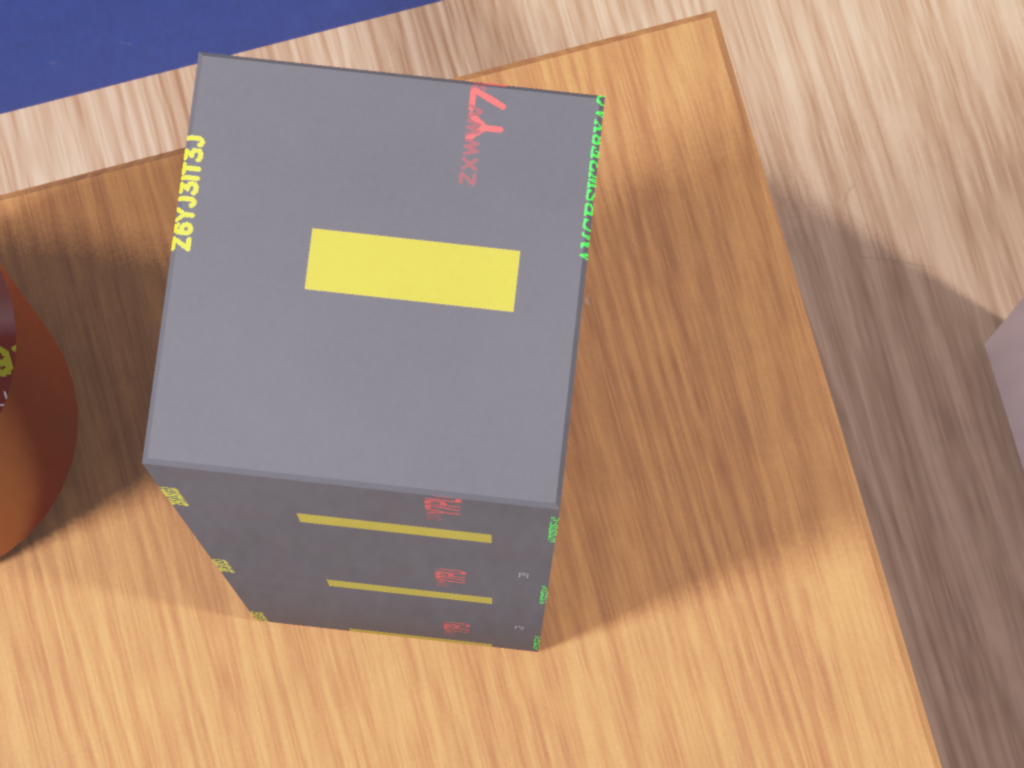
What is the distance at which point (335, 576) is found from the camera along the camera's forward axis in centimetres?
55.4

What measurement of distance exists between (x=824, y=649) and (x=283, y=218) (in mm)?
247

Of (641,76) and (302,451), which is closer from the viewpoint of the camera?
(302,451)

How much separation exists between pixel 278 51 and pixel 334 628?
757 mm

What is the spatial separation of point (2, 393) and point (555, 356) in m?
0.17

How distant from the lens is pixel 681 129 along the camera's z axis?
676 mm

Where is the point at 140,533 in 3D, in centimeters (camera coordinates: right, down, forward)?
(-8.5, 3.4, 65.6)

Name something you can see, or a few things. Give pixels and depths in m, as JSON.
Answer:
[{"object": "box", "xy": [375, 343], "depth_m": 0.443}]

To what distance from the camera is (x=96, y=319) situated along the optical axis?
2.185 ft

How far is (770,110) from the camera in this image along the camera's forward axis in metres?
1.37

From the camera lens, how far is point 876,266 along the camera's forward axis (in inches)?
53.29

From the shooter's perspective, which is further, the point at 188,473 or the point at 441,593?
the point at 441,593

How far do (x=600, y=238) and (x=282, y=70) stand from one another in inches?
8.93

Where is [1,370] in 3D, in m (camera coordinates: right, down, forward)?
(-0.101, -0.003, 0.567)

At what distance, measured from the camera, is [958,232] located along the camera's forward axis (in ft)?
4.45

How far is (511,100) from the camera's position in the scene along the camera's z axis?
45.1 cm

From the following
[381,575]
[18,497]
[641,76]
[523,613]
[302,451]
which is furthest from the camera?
[641,76]

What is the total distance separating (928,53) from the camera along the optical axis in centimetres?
137.4
